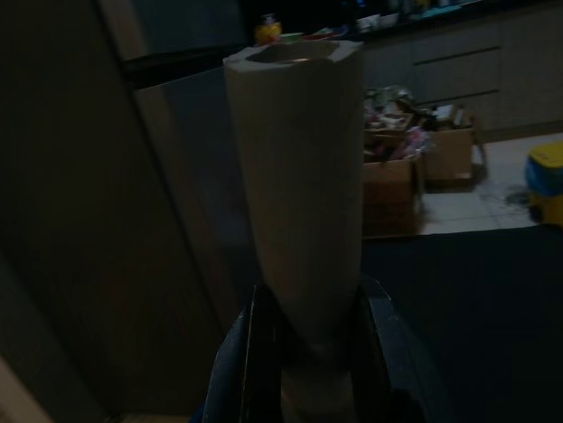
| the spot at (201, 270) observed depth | 27.2 inches |
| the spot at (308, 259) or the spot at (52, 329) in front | the spot at (308, 259) |
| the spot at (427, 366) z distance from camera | 2.8 inches |
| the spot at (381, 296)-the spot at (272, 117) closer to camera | the spot at (272, 117) |
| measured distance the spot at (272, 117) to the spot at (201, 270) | 26.0 inches |
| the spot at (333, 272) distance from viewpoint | 3.0 inches |
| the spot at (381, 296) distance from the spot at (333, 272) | 0.5 inches |
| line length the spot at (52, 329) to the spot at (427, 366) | 40.3 inches |
